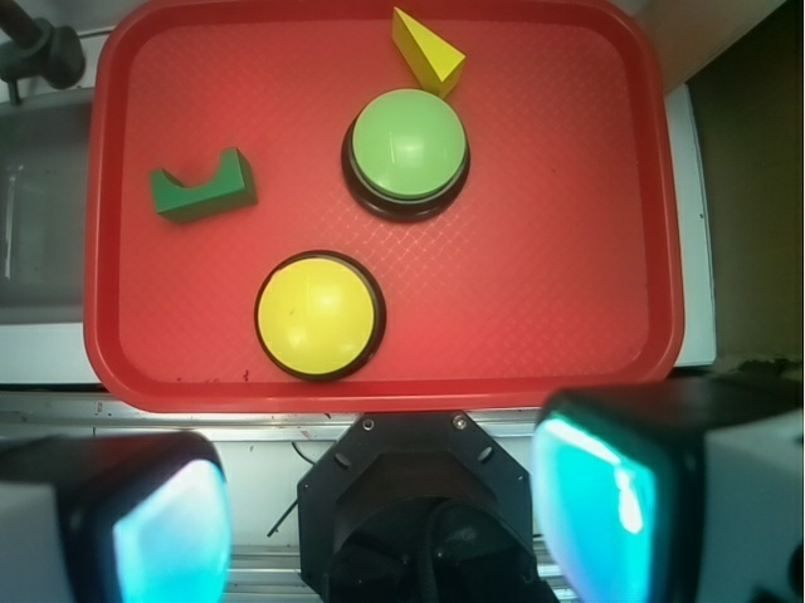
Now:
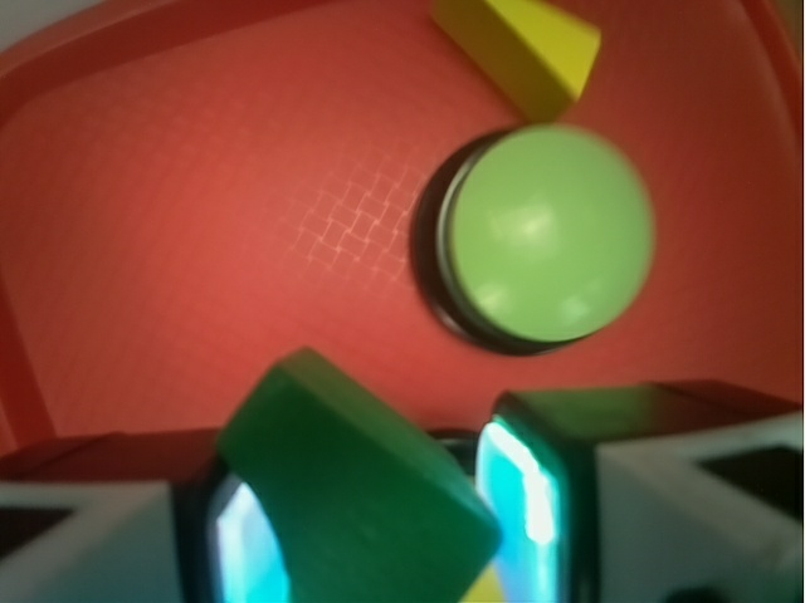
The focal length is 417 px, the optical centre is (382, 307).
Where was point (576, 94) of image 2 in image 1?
[441, 81]
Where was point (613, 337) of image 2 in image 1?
[451, 237]
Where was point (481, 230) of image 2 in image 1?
[371, 128]
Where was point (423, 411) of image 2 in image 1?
[327, 241]
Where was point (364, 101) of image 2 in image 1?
[349, 71]
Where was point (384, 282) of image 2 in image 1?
[329, 163]
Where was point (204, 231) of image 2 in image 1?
[246, 110]
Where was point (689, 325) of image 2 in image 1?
[504, 248]
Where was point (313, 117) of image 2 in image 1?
[321, 72]
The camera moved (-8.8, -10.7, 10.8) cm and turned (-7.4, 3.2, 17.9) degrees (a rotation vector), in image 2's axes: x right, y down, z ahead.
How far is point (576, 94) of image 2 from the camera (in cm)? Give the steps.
Match in image 1: (441, 81)
Lens distortion: too large to triangulate
Depth ≈ 13.0 cm
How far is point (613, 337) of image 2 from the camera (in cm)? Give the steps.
Match in image 1: (451, 237)
Lens distortion: small
With the camera's turn undone = (451, 237) rotated by (7.4, -3.2, -17.9) degrees = (396, 167)
Parallax in x = 396 − 613 = -217 px
Pixels from centre = 396 − 382 = 14 px
Depth = (focal length × move right − pixels from centre × move ahead) / parallax = (417 × (-8.8) − 14 × 10.8) / (-217) = (-3669.6 − 151.2) / (-217) = -3820.8 / (-217) = 17.6 cm
